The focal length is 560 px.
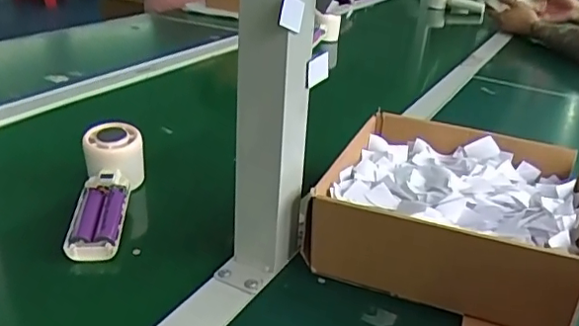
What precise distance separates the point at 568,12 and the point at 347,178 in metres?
1.21

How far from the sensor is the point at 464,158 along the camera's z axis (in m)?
0.55

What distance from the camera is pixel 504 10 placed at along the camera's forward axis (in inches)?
54.69

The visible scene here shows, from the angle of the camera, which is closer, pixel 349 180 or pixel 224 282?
pixel 224 282

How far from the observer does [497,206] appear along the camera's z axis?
45.6cm

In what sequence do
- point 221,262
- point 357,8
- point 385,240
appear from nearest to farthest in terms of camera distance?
point 385,240 < point 221,262 < point 357,8

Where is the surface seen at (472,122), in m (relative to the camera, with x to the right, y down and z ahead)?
(0.343, -0.077, 1.041)

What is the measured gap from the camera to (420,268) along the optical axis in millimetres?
411

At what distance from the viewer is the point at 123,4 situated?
2.46 m

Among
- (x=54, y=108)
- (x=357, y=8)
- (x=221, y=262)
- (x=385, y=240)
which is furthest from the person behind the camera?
(x=357, y=8)

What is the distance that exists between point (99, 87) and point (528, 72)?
3.107 feet

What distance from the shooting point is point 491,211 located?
45.0cm

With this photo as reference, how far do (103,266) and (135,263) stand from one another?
2.6 cm

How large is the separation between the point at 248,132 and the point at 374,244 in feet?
0.42

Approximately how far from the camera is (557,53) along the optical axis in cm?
123.5

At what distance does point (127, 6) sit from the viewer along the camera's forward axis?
246.4cm

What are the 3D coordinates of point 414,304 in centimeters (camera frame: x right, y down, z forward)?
(9.6, 10.9, 42.8)

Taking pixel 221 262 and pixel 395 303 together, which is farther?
pixel 221 262

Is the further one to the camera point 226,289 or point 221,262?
point 221,262

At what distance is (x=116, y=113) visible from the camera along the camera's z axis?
36.66 inches

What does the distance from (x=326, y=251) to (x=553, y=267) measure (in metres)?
0.16

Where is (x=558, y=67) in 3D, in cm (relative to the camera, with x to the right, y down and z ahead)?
(61.0, -21.6, 126.0)

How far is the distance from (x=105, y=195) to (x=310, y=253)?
200 millimetres
